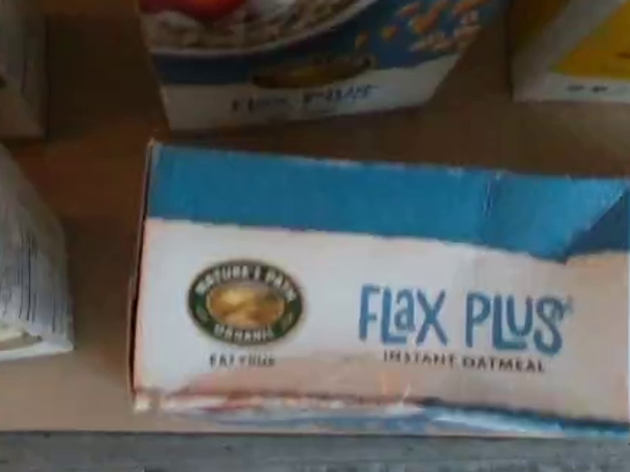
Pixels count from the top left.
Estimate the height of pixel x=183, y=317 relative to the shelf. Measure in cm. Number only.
20.1
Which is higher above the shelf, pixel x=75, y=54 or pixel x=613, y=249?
pixel x=613, y=249
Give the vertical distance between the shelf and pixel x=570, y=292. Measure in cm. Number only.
20.0
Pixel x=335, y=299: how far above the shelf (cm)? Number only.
19.8
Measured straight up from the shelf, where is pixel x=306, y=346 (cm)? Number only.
19.9
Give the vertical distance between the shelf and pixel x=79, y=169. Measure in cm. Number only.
0.0
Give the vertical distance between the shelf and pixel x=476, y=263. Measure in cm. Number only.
19.9
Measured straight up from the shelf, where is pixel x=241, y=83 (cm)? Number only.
7.9
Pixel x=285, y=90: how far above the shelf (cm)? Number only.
6.6
